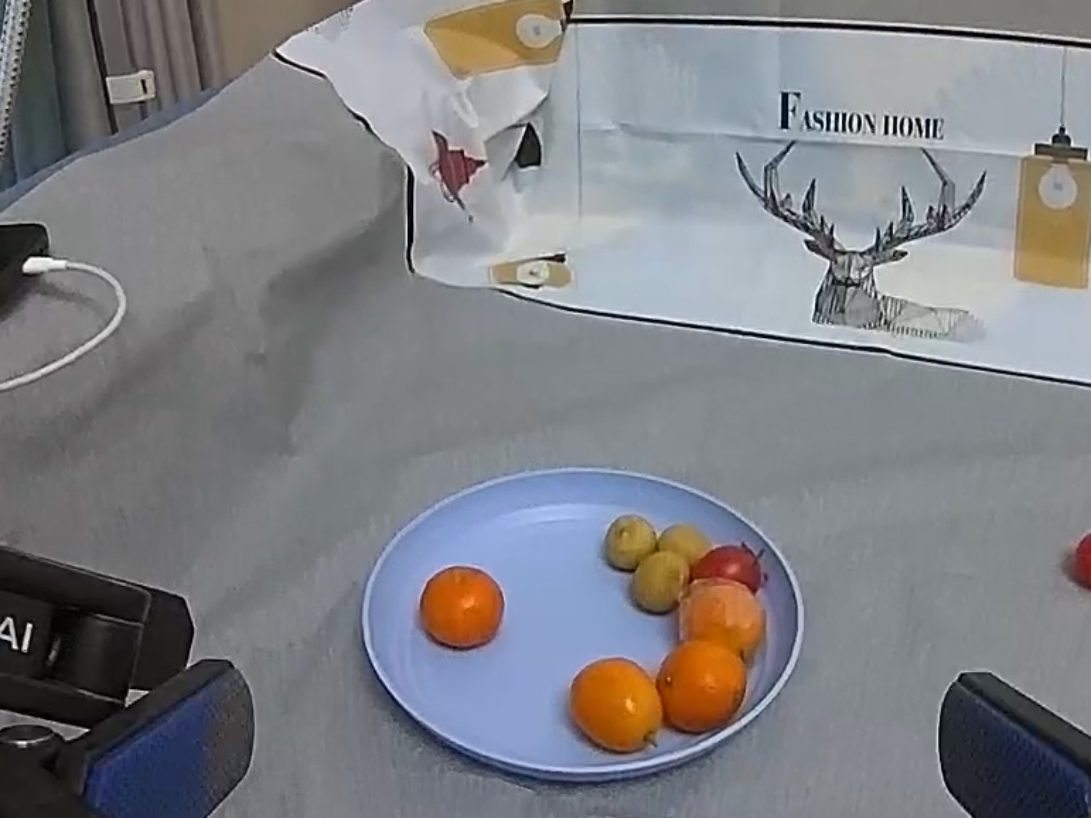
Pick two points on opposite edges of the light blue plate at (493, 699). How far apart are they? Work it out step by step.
Real size ≈ 19.4 cm
Opposite edges: (362, 624), (801, 624)
Size in the image = 801 - 362 = 439 px
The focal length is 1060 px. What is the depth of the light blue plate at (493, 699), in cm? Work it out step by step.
Distance from the camera = focal length × real size / size in the image = 1060 × 19.4 / 439 = 46.8 cm
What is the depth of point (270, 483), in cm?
56.9
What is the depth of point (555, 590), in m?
0.500
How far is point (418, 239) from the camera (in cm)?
74.7
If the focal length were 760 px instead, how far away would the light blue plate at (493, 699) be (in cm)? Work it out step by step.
Distance from the camera = focal length × real size / size in the image = 760 × 19.4 / 439 = 33.6 cm
